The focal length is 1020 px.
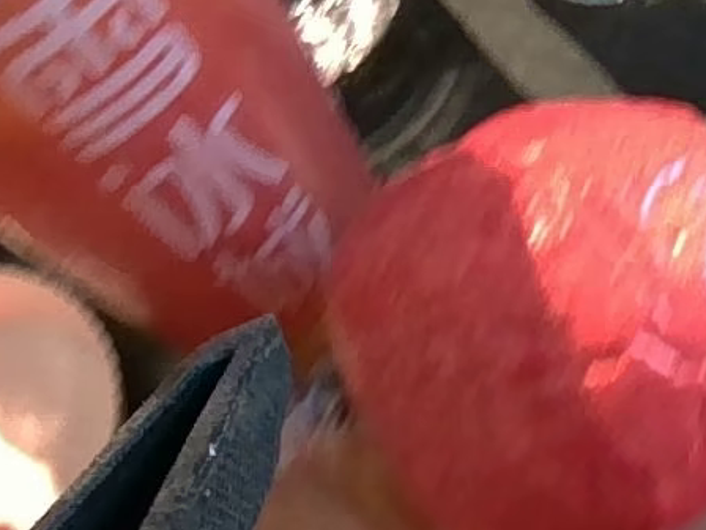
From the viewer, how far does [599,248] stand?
0.490ft

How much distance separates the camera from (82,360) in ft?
0.87

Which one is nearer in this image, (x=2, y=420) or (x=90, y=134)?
(x=90, y=134)

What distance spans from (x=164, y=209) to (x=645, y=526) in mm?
96

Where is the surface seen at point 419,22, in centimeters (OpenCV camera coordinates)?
(2.0, -6.6, 29.2)

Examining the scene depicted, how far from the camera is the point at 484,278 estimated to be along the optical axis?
6.05 inches

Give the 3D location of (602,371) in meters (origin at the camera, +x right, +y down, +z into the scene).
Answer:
(0.036, 0.015, 0.146)

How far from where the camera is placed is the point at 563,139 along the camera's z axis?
0.16 metres

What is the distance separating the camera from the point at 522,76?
0.27 m

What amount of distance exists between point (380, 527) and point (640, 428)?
0.06 metres

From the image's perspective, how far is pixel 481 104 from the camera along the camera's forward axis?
0.884ft

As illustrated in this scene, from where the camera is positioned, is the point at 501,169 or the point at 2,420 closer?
the point at 501,169

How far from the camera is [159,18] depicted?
6.48 inches

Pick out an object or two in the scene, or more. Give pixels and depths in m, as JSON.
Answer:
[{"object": "round glossy red fruit", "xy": [563, 327], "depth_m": 0.148}]

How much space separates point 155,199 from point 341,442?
54mm

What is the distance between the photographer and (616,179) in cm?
15.3

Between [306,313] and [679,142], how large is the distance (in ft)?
0.30
